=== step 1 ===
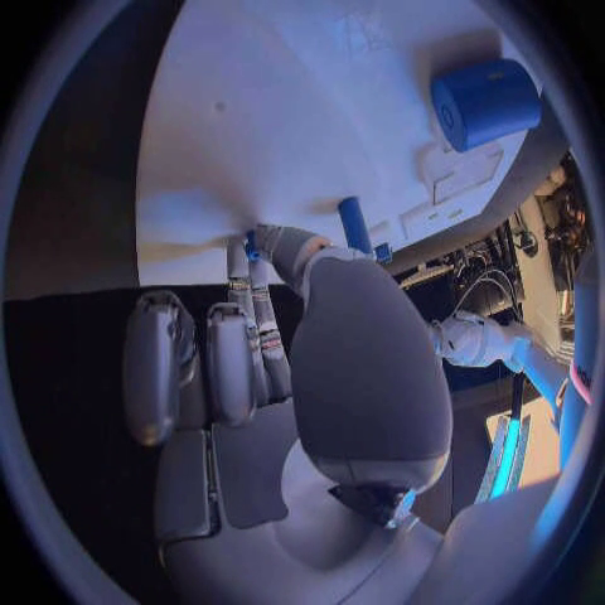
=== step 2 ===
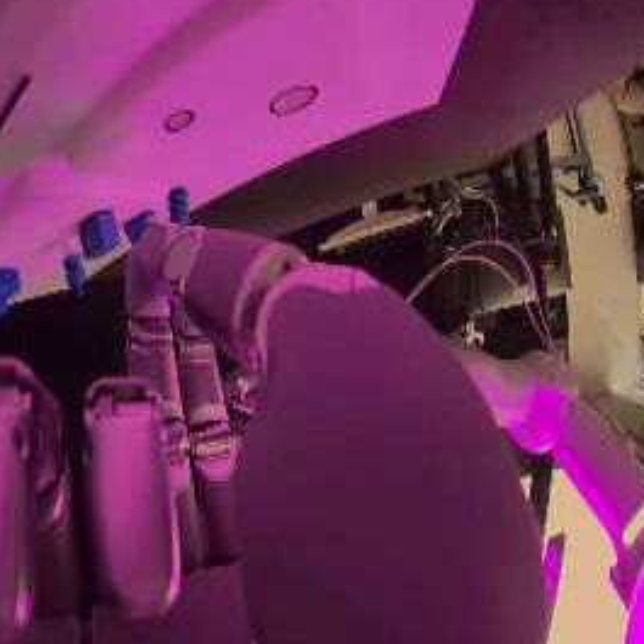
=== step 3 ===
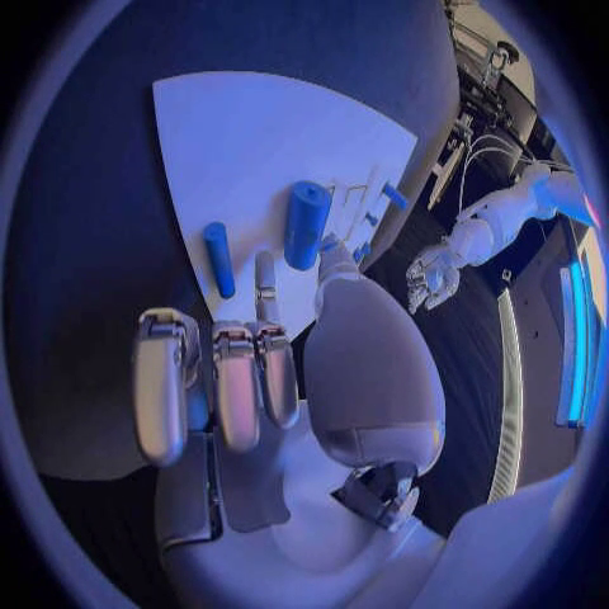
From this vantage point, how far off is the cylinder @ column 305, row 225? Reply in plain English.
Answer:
Estimated at 124 mm.
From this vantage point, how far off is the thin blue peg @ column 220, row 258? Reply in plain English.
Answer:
Close to 100 mm.
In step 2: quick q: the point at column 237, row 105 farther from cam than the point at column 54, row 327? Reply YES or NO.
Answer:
NO.
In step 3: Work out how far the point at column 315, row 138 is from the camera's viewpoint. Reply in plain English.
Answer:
Around 109 mm.
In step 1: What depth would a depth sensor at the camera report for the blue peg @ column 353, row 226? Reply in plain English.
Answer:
About 104 mm.
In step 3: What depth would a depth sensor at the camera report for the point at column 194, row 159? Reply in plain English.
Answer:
66 mm or so.
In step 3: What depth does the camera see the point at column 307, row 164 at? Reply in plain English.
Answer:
121 mm, roughly.
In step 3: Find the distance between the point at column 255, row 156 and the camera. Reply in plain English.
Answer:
Roughly 90 mm.
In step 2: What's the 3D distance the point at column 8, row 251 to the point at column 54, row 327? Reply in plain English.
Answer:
About 195 mm, straight-line.
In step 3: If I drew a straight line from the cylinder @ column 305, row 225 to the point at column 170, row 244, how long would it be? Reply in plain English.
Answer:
About 94 mm.
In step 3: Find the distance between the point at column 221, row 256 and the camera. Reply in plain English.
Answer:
Depth: 100 mm.
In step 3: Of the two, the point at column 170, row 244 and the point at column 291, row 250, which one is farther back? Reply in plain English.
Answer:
The point at column 291, row 250 is more distant.
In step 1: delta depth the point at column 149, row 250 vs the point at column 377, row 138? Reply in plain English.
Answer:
That's about 26 mm.
